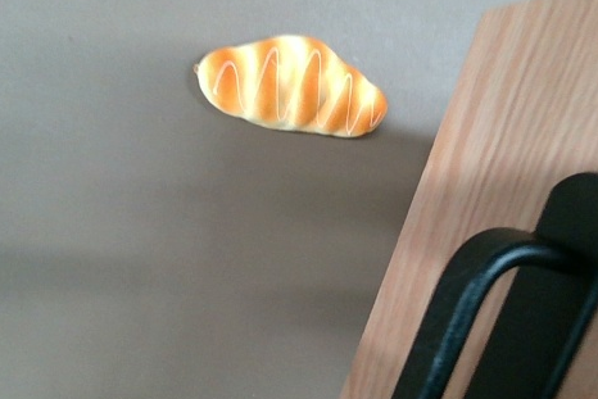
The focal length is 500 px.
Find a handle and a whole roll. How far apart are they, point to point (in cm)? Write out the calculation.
Handle: at (449, 338), depth ≈ 12.8 cm
Whole roll: at (293, 85), depth ≈ 32.2 cm
Gap across the image ≈ 13.0 cm
Depth gap = 32.2 − 12.8 = 19.4 cm
Distance = √(gap across the image² + depth gap²) = √(13.0² + 19.4²) = 23.4 cm
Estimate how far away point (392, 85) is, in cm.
37.6
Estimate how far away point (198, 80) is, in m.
0.339
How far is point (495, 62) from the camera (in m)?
0.195
